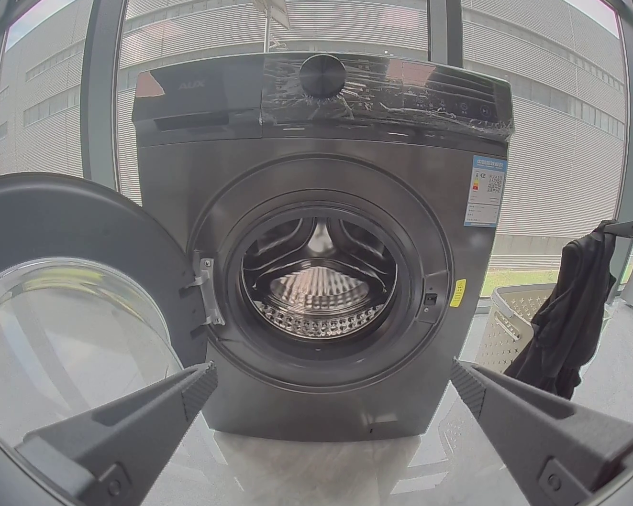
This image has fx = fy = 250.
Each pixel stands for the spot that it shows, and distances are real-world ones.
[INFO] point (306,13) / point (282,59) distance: 80.3 centimeters
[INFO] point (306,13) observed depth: 72.3 centimeters
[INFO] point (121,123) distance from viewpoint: 91.1 centimeters
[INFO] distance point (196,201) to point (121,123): 106.3 centimeters
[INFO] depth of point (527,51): 68.1 centimeters
